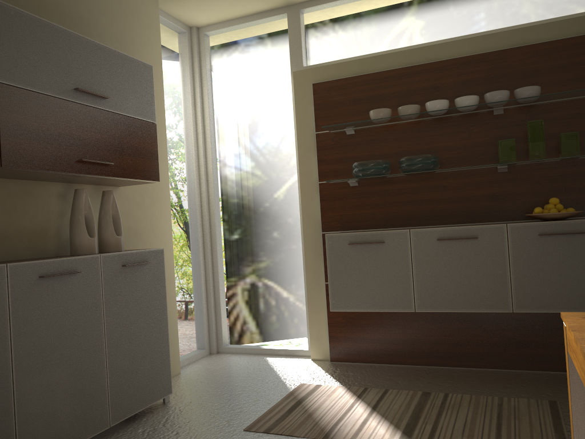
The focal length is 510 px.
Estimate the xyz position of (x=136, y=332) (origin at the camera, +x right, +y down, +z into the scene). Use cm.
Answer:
(-95, 69, 308)

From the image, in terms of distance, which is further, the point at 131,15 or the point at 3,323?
the point at 131,15

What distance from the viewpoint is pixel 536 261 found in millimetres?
3180

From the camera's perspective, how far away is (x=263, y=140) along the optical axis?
446cm

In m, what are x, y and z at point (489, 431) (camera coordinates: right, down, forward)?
(1.00, 1.07, 2.57)

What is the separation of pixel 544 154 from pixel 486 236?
65 centimetres

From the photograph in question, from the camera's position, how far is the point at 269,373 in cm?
386

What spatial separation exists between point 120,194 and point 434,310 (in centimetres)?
230

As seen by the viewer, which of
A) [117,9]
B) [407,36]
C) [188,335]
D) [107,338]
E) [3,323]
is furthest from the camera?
[188,335]

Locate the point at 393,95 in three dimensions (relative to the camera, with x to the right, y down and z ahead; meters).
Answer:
(0.77, -0.95, 3.86)

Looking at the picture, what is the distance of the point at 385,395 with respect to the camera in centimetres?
319

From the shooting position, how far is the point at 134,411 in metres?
3.01

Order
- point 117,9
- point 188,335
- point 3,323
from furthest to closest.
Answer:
point 188,335
point 117,9
point 3,323

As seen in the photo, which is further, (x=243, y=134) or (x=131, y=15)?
(x=243, y=134)

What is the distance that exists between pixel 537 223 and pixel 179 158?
285cm

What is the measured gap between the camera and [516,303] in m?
3.22

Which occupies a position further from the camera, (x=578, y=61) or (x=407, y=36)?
(x=407, y=36)

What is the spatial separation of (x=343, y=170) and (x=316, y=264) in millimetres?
793

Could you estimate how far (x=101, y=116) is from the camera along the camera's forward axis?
2924 mm

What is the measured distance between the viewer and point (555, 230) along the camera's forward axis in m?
3.14

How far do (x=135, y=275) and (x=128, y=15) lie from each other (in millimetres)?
1959

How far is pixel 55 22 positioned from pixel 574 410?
130 inches

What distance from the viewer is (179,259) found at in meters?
4.30
